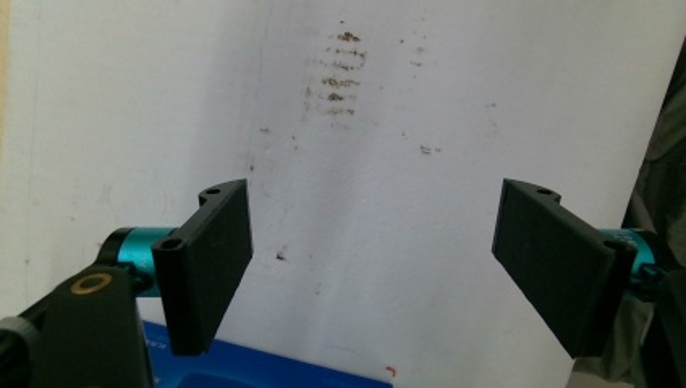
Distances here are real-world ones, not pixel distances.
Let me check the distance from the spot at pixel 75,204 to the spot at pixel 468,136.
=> Best guess: 325 millimetres.
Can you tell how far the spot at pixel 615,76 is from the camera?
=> I'd estimate 259 millimetres.
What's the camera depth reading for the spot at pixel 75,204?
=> Its depth is about 292 millimetres.
